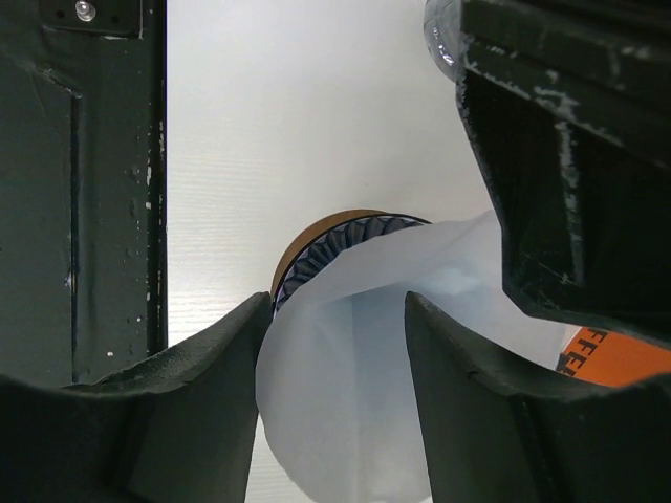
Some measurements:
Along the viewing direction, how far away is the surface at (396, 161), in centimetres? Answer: 35.7 centimetres.
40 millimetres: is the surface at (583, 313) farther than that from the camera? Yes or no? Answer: Yes.
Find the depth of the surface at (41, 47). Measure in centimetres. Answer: 31.5 centimetres.
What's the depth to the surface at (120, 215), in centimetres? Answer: 33.4 centimetres.
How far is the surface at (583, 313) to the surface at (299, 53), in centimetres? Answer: 32.3 centimetres.
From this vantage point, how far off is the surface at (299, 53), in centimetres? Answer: 34.0 centimetres.
